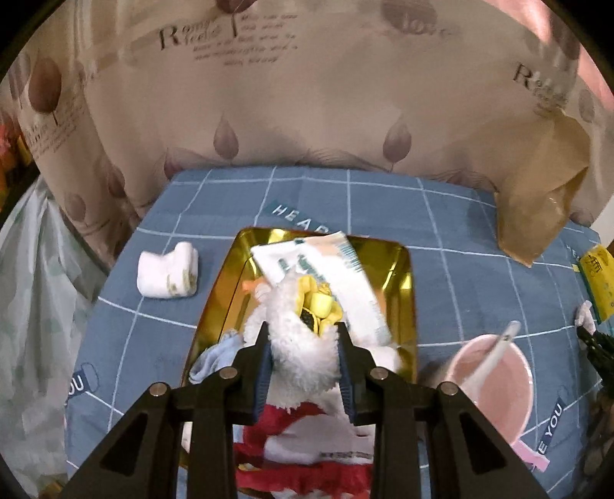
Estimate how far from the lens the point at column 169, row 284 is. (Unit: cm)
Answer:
23 cm, roughly.
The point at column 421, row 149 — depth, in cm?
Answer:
Around 33 cm.
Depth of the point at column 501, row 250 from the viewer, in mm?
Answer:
I'd say 265 mm.
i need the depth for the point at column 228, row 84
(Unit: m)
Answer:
The depth is 0.26 m.
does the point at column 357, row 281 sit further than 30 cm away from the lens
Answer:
No
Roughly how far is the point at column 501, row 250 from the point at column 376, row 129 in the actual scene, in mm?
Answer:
About 272 mm apart.
